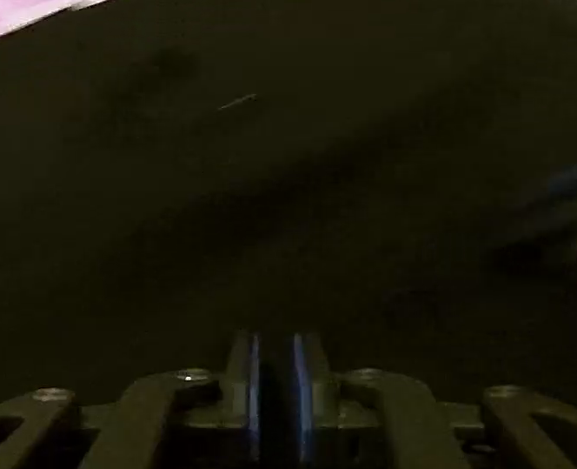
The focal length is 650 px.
What's the 3D distance the spot at pixel column 336, row 135 to the spot at pixel column 90, row 459?
1) 19.3 in 2) 11.5 in 3) 6.9 in 4) 32.3 in
3
Let me know whether the spot at pixel column 199, row 98 is farther from the camera than 20 in.
1) No 2) Yes
1
Give me the depth of the spot at pixel column 336, row 135.
1) 19.3 in 2) 9.1 in
2
